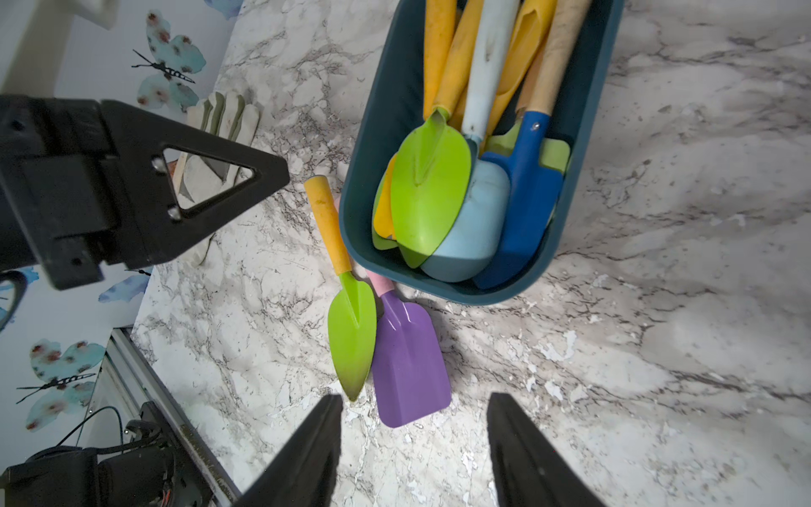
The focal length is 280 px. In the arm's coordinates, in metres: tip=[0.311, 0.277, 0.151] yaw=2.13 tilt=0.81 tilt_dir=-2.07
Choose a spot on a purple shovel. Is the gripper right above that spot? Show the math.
Purple shovel: pixel (412, 384)
Spot straight below the gripper: (493, 361)
Error right in the picture ≈ -0.064 m
Error up in the picture ≈ -0.020 m
Picture right, in the arm's axes = (cos(yaw), sin(yaw)) = (cos(2.13), sin(2.13)) = (-0.531, 0.848)
Picture up, in the arm's axes = (-sin(yaw), cos(yaw)) = (-0.848, -0.531)
Move = error right × picture right + error up × picture up = -0.064 × (-0.531, 0.848) + (-0.020) × (-0.848, -0.531) = (0.051, -0.044) m
New position = tip + move = (0.311, 0.277) + (0.051, -0.044) = (0.362, 0.233) m
Distance to move = √(0.051² + (-0.044)²) = 0.067 m
Lined up (within 0.02 m)? 0.067 ≥ 0.02, so no
